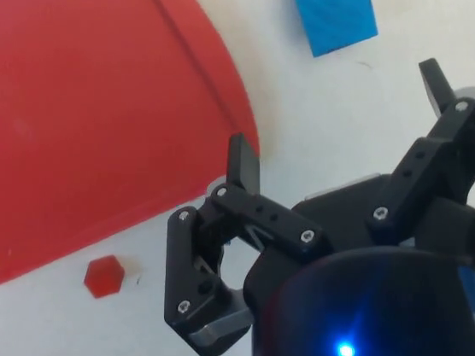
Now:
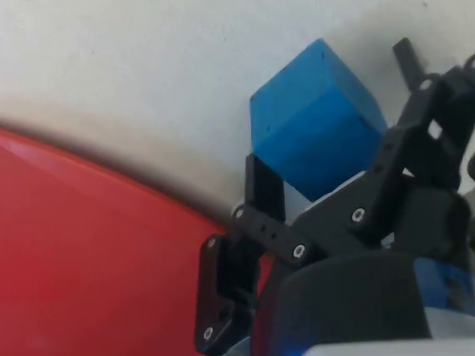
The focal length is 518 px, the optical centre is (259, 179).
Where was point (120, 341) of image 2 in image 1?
[89, 152]
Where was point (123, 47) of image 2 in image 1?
out of view
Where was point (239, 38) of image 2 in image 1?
out of view
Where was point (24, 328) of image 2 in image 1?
[16, 109]
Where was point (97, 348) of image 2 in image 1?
[67, 152]
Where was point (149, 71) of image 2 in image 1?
out of view
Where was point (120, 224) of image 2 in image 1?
[149, 41]
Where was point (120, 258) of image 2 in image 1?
[133, 71]
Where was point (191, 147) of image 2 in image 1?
out of view
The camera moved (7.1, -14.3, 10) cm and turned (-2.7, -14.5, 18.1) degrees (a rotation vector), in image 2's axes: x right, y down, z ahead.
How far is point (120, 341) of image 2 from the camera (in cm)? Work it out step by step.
Same point in image 1: (89, 152)
Lens distortion: small
With the camera's turn undone = (89, 152) rotated by (2.7, 14.5, -18.1) degrees = (220, 161)
Shift in y = 161 - 341 = -180 px
Pixels from centre = 161 - 179 = -18 px
Depth = (focal length * move down - pixels from centre * move ahead) / shift = (518 * (-14.3) - (-18) * 10) / (-180) = (-7407.4 - (-180)) / (-180) = -7227.4 / (-180) = 40.2 cm
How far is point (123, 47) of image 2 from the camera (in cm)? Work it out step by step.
Same point in image 1: out of view, so can't triangulate
Depth: about 25.4 cm
